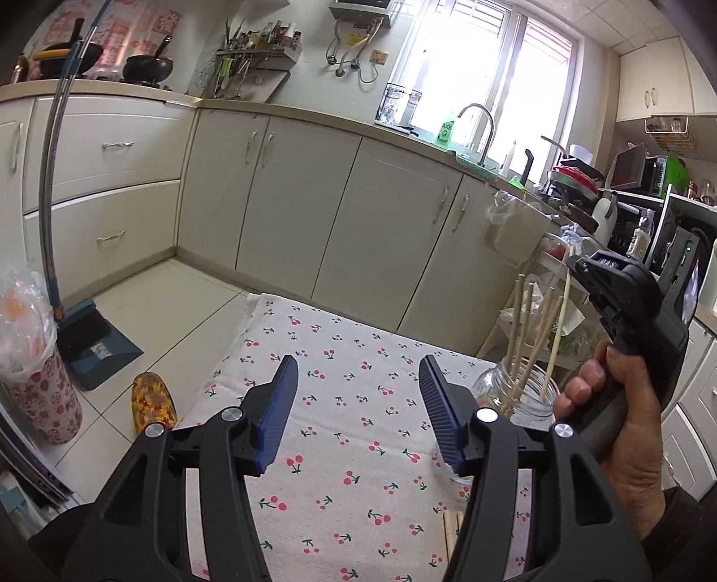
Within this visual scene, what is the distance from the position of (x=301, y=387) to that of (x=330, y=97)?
1532 millimetres

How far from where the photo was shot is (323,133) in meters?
0.86

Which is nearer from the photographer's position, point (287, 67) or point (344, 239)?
point (344, 239)

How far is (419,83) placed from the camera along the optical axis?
1237mm

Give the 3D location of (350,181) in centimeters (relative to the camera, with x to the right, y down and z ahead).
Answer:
(-2.1, -38.8, 92.0)

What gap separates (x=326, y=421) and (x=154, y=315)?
907 millimetres

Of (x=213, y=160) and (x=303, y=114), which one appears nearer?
(x=303, y=114)

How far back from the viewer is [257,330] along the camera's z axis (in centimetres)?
31.2

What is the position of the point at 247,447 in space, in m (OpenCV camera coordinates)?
(-0.031, 0.044, 0.065)

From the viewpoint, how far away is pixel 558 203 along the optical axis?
34.23 inches

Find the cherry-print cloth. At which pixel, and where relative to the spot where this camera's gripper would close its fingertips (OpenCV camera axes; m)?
(359,447), offset (0.002, 0.105, 0.089)

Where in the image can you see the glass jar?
(522, 398)

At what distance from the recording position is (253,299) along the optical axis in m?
0.39

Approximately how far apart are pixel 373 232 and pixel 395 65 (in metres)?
1.06

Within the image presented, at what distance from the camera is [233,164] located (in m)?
0.95

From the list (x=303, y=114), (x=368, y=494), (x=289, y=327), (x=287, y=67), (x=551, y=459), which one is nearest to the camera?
(x=551, y=459)

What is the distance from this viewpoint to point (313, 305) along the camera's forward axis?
1.14 m

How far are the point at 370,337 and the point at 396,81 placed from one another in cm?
152.8

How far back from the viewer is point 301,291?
3.702 ft
